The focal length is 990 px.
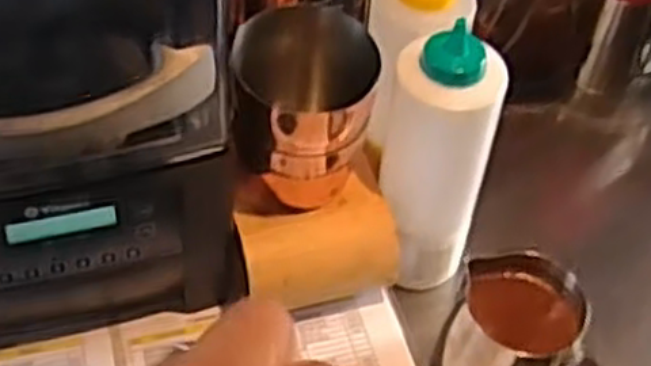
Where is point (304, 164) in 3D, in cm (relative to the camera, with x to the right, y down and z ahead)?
(-1.4, -1.2, 63.8)

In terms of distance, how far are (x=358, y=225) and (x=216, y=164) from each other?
11.5 centimetres

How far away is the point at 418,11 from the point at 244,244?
19.2cm

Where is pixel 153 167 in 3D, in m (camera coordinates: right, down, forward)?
(-0.102, -0.009, 0.581)

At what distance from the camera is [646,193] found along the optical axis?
864 mm

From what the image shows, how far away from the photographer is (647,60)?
0.91 m

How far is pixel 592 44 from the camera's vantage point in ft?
2.95

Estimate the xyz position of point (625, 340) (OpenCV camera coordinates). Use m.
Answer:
(0.220, 0.116, 0.734)

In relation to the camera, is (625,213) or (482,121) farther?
(625,213)

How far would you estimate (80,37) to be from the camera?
69.3 centimetres

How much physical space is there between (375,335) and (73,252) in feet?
0.72

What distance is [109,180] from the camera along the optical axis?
0.59 meters

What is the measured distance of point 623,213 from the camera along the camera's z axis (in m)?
0.84

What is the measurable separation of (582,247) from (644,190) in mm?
97

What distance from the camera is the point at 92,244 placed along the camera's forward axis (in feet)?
2.00

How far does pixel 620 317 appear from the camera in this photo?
2.454 feet

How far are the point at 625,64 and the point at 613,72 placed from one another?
0.53 inches

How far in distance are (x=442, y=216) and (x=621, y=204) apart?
23.6cm

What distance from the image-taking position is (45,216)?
0.58m

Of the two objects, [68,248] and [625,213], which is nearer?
[68,248]
